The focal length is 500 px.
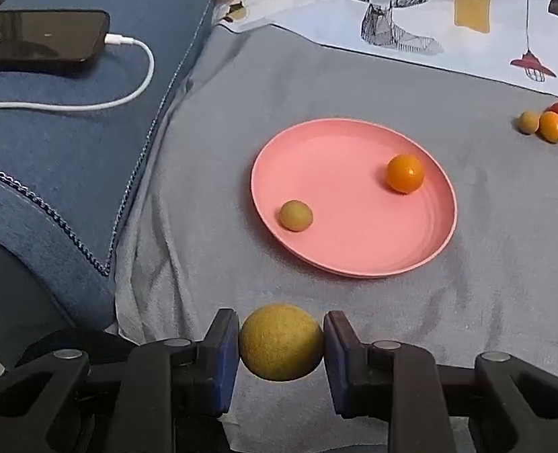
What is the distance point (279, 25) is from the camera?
2.210 feet

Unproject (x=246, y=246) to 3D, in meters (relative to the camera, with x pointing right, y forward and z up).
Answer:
(-0.029, 0.441, -0.017)

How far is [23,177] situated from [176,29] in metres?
0.30

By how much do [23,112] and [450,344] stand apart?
1.246 feet

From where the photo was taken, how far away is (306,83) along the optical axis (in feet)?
1.97

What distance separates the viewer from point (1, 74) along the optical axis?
12.92 inches

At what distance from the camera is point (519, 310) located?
0.42 m

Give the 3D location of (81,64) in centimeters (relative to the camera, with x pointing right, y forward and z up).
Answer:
(-14.9, 34.3, 12.0)

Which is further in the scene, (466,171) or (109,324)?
(466,171)

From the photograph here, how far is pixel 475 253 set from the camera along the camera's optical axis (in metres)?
0.46

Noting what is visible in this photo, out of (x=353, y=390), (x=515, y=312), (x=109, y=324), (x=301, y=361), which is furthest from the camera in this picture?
(x=515, y=312)

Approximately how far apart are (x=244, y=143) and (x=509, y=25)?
0.52 meters

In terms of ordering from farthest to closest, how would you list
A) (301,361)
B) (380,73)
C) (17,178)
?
1. (380,73)
2. (17,178)
3. (301,361)

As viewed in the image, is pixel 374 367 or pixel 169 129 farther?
pixel 169 129

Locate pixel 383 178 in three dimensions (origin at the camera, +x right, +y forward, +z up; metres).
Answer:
(0.107, 0.502, 0.049)

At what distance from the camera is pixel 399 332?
0.40 m

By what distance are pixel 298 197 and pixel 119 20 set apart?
241 millimetres

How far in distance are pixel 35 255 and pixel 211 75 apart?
36.6cm

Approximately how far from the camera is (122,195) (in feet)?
1.36

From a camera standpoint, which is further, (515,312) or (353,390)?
(515,312)

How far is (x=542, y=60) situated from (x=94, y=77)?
67.0 cm

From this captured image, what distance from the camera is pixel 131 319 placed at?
374 mm

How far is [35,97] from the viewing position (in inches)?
12.80
